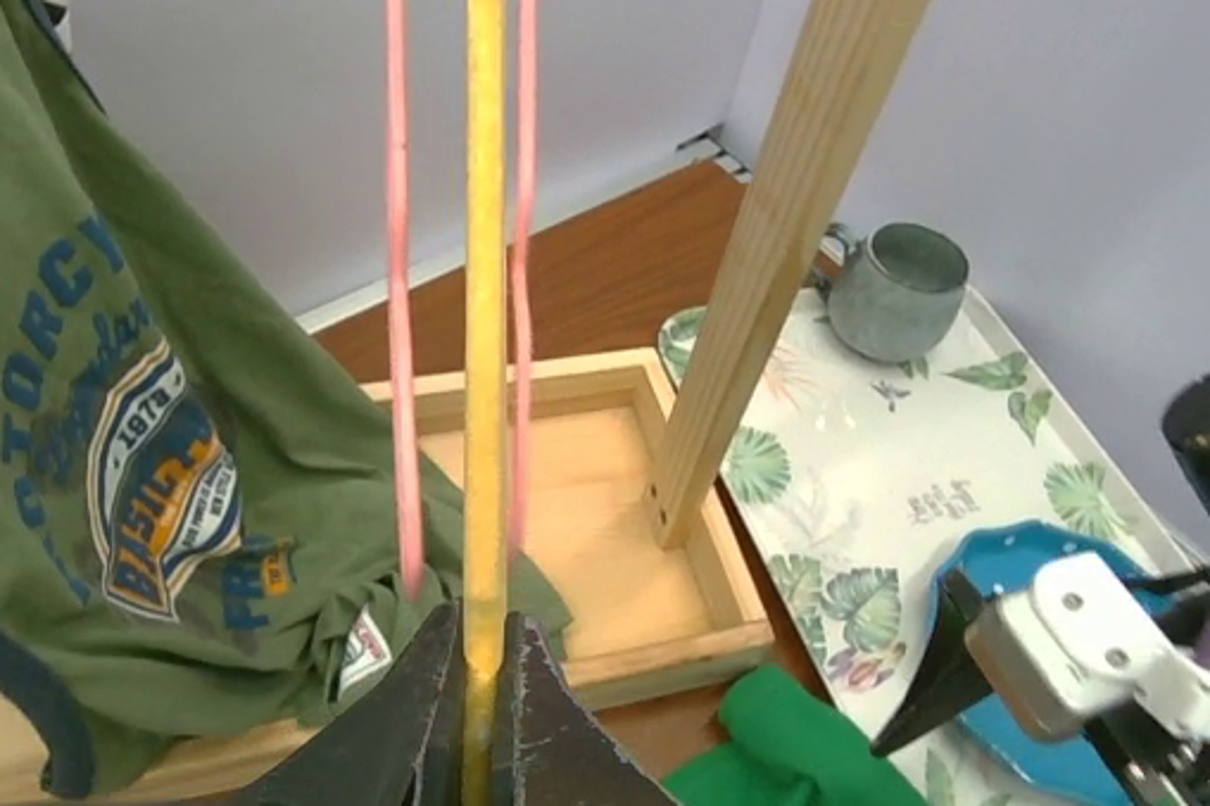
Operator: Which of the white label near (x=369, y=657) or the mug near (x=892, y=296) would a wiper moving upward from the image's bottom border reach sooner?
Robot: the white label
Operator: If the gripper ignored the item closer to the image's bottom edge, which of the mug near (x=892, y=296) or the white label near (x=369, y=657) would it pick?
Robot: the mug
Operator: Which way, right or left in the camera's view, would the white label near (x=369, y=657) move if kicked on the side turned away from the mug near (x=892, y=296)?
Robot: right
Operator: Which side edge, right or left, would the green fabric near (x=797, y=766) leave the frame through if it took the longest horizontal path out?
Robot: left
